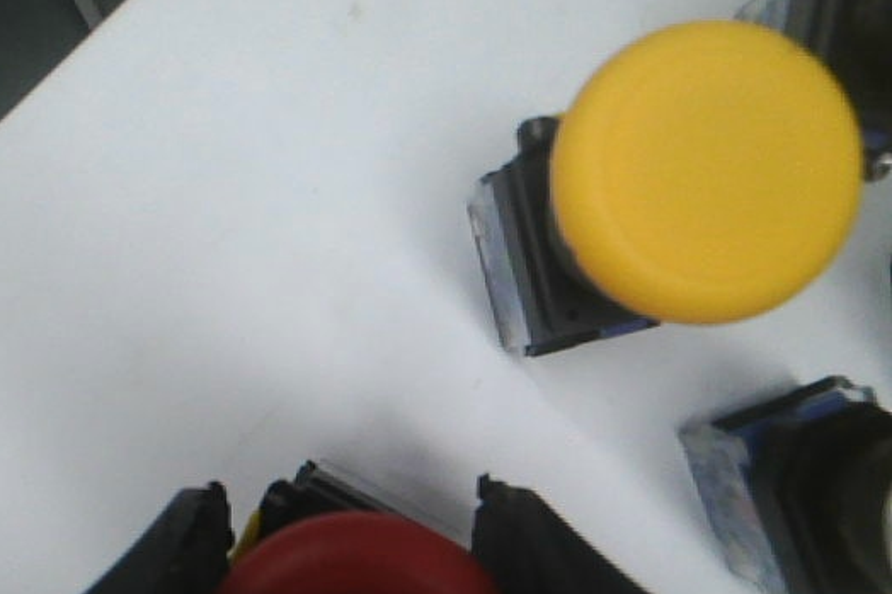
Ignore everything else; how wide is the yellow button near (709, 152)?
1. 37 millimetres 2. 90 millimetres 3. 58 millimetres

1

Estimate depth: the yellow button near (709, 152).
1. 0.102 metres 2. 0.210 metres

1

